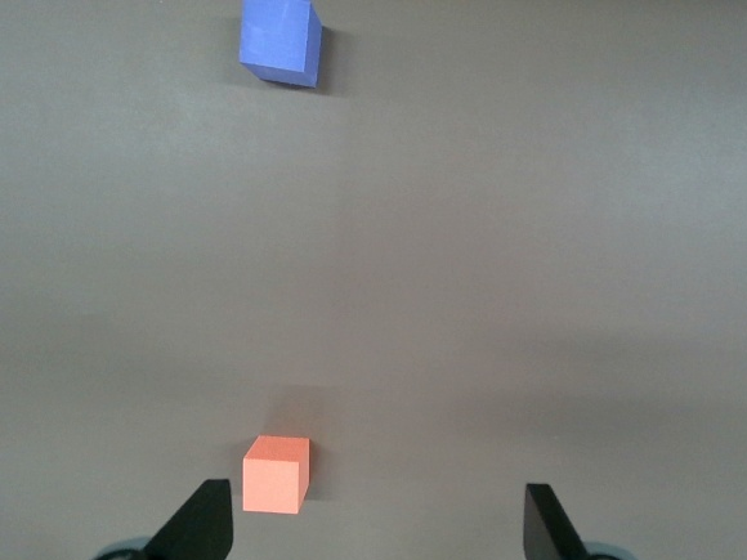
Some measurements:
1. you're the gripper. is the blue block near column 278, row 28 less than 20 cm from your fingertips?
no
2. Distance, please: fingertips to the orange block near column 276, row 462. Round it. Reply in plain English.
Straight-line range from the fingertips to the orange block near column 276, row 462: 41 cm.
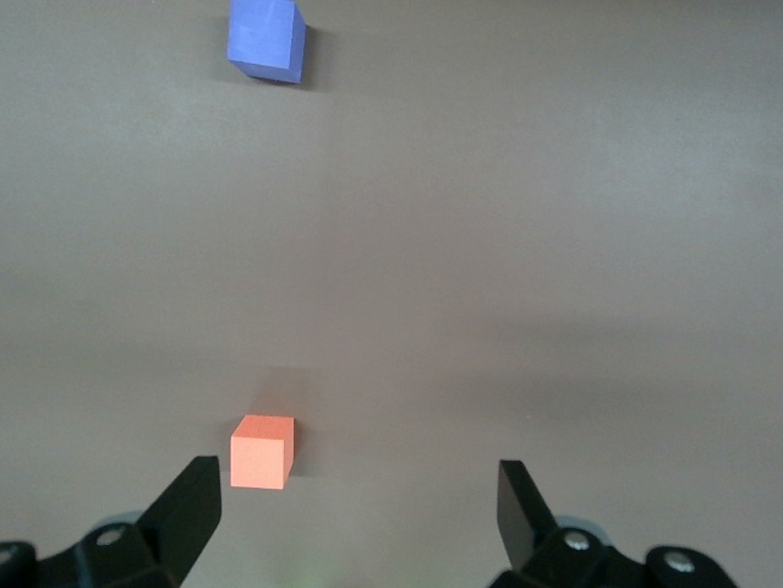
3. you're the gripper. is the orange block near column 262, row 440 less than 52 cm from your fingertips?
yes
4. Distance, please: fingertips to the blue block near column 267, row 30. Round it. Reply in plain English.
Straight-line range from the fingertips to the blue block near column 267, row 30: 43 cm.
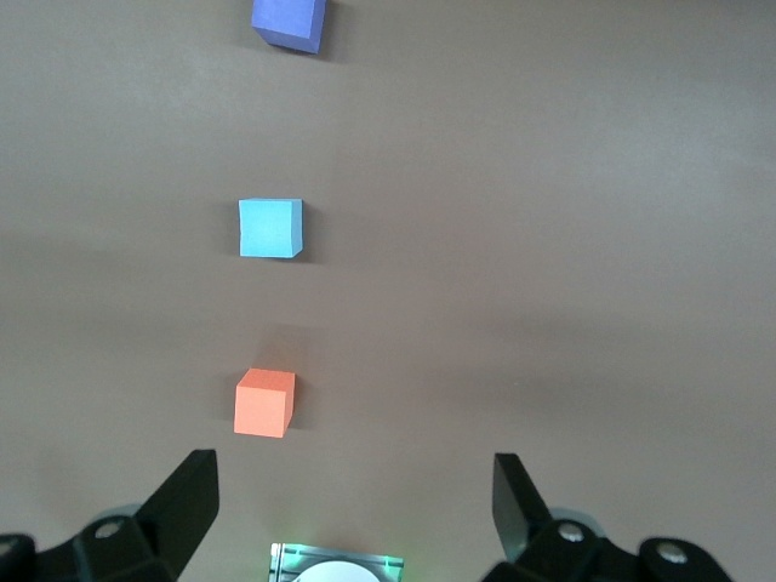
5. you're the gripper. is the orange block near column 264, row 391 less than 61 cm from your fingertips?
yes
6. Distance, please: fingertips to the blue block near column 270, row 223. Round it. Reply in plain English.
Straight-line range from the fingertips to the blue block near column 270, row 223: 39 cm.
